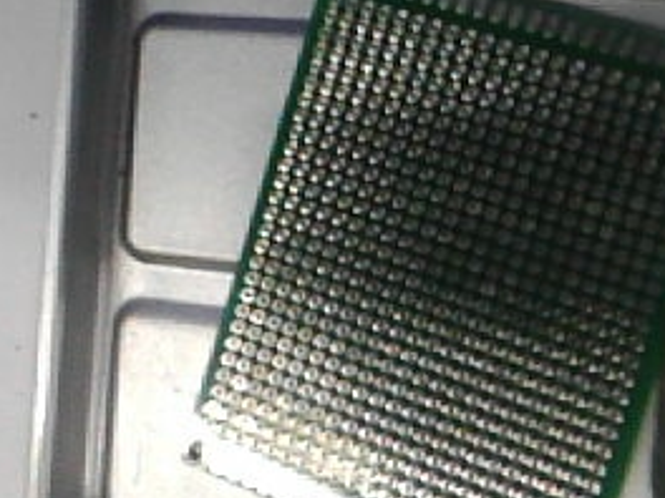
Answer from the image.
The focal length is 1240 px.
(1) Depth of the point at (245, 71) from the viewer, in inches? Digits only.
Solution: 7.4
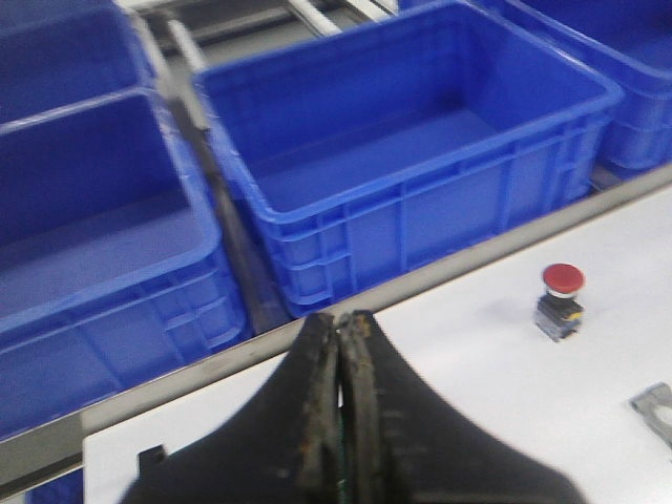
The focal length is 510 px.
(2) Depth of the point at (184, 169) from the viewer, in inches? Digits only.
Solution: 21.2
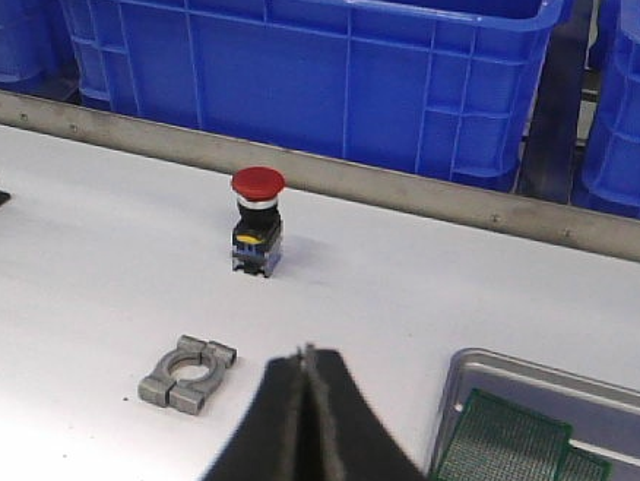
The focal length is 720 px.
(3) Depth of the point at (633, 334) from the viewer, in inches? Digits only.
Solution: 20.2
